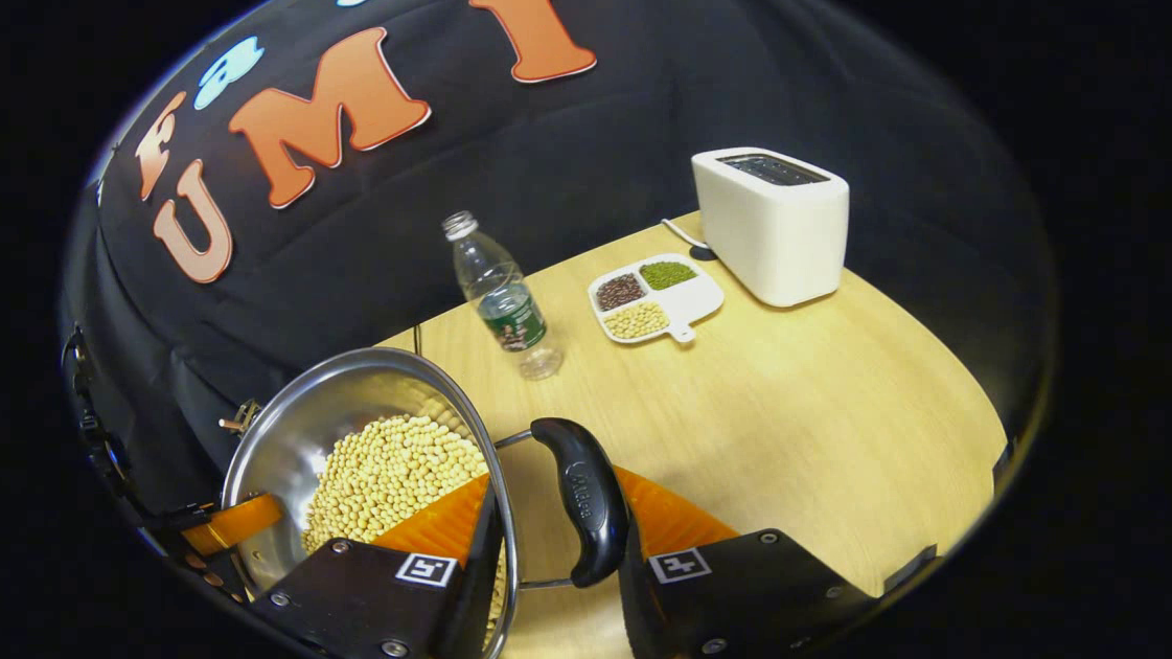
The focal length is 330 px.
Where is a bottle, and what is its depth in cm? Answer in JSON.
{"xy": [491, 285], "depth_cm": 29.0}
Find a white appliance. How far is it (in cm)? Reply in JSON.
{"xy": [771, 199], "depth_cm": 22.9}
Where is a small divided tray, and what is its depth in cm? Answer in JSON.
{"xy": [687, 300], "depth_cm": 36.3}
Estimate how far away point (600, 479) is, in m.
0.107
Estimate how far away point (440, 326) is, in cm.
56.3
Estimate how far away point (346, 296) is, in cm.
57.8
